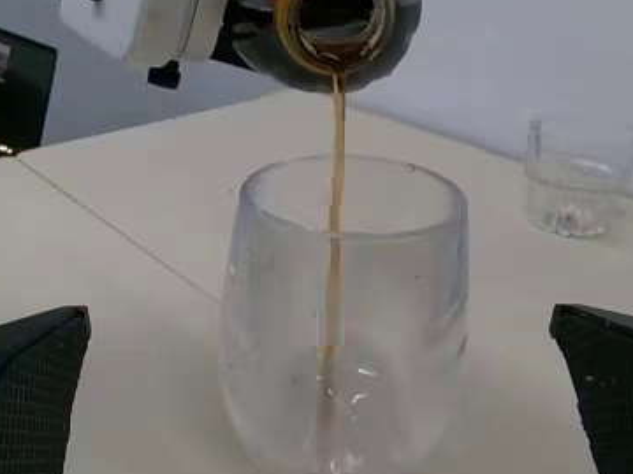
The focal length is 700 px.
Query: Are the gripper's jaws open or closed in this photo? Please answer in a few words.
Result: The jaws are open.
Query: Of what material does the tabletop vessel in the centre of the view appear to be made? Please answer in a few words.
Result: Clear glass or plastic
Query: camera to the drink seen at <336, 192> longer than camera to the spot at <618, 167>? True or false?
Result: False.
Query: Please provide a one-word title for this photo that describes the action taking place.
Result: Pouring
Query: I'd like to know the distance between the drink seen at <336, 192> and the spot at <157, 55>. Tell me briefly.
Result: The drink seen at <336, 192> and the spot at <157, 55> sit about 5.9cm from each other.
